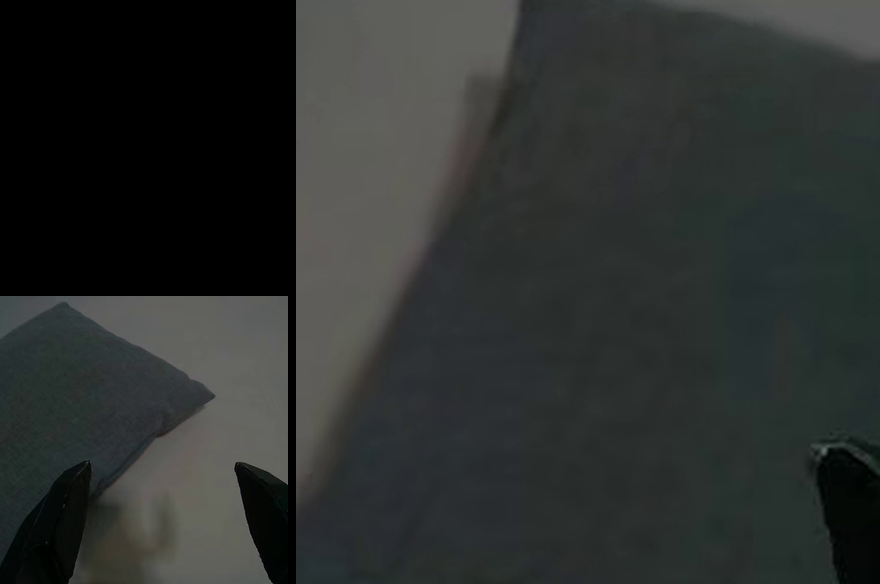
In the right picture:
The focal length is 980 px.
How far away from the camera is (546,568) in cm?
22.2

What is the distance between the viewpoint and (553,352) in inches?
10.52

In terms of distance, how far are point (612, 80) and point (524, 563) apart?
187 mm

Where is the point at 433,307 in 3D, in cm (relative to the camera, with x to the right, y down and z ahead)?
(-4.6, 0.4, 28.8)

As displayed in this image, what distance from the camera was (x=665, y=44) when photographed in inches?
14.46

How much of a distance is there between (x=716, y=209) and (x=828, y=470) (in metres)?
0.197

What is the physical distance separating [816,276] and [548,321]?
0.255 feet

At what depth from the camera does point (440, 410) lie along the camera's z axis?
25.8 cm

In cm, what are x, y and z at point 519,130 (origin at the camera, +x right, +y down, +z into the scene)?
(-2.4, -5.4, 33.4)

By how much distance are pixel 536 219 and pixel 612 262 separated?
30mm

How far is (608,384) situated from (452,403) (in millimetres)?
42

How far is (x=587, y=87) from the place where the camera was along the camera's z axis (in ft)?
1.136

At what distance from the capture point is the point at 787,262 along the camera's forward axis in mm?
292

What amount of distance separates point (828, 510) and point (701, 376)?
150mm

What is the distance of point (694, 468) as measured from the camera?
243 mm

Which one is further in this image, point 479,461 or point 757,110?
point 757,110

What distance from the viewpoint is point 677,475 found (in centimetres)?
24.1

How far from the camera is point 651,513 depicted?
9.17 inches

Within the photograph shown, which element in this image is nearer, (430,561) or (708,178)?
(430,561)

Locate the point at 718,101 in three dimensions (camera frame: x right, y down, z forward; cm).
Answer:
(4.2, -6.3, 34.1)
